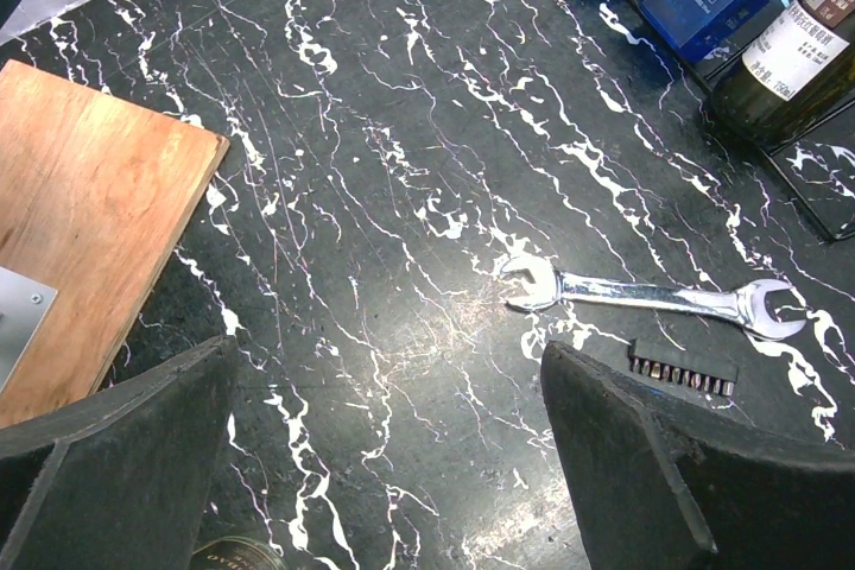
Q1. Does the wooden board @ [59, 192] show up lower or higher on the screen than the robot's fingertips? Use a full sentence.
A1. The wooden board @ [59, 192] is higher in the picture.

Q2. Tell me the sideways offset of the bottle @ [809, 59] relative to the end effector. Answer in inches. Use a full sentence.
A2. The lateral offset of the bottle @ [809, 59] from the gripper fingertips is 11.3 in to the right.

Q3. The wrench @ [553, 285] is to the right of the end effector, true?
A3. yes

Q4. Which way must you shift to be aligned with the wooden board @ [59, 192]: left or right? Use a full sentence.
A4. From the hand's current position, the wooden board @ [59, 192] is to the left.

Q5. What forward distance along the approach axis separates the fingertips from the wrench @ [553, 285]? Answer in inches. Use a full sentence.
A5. The forward distance from the fingertips along the tool axis to the wrench @ [553, 285] is 6.9 in.

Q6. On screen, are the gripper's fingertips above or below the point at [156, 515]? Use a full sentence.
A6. In the picture, the gripper's fingertips are above the point at [156, 515].

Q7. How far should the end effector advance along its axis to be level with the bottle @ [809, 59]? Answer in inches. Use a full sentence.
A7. Ignoring sideways offset, the bottle @ [809, 59] is ahead of the fingertips along the gripper's axis by 10.4 in.

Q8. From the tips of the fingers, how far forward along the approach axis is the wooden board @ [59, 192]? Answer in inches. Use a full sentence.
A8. Along where the gripper points, the separation between its tips and the wooden board @ [59, 192] is 9.8 in.

